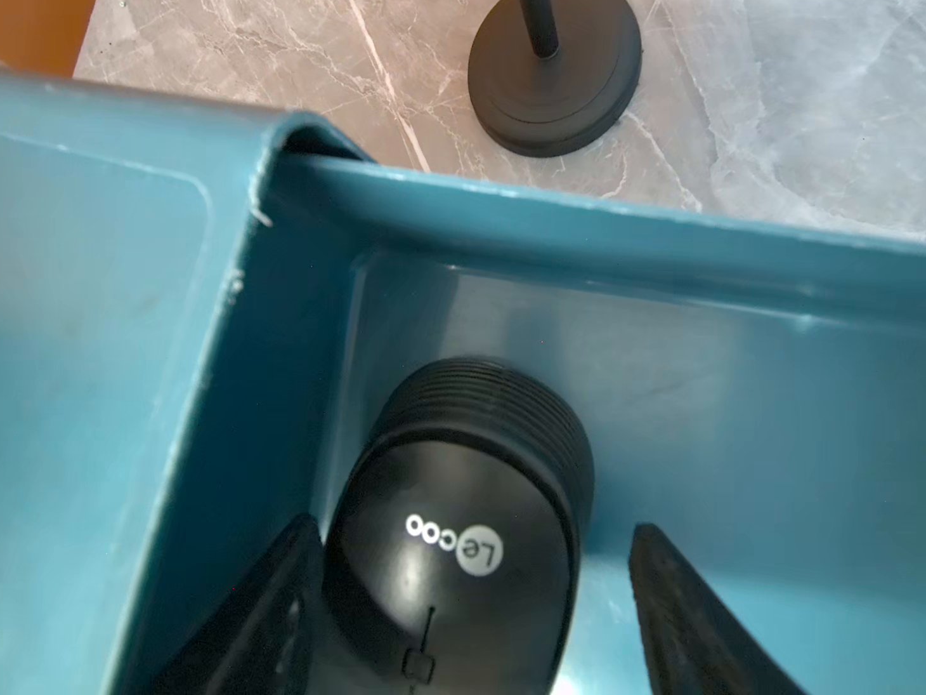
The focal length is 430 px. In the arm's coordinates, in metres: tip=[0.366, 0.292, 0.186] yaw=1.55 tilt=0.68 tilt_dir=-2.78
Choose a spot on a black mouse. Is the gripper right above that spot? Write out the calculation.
Black mouse: at (406, 593)
Spot straight below the gripper: (582, 442)
Error right in the picture ≈ -0.013 m
Error up in the picture ≈ -0.002 m
Picture right, in the arm's axes = (cos(yaw), sin(yaw)) = (cos(1.55), sin(1.55)) = (0.021, 1.000)
Picture up, in the arm's axes = (-sin(yaw), cos(yaw)) = (-1.000, 0.021)
Move = error right · picture right + error up · picture up = -0.013 · (0.021, 1.000) + (-0.002) · (-1.000, 0.021) = (0.002, -0.013) m
Target = tip + move = (0.366, 0.292) + (0.002, -0.013) = (0.368, 0.279) m
Length of the move = √(0.002² + (-0.013)²) = 0.013 m
Lined up (within 0.02 m)? 0.013 < 0.02, so yes
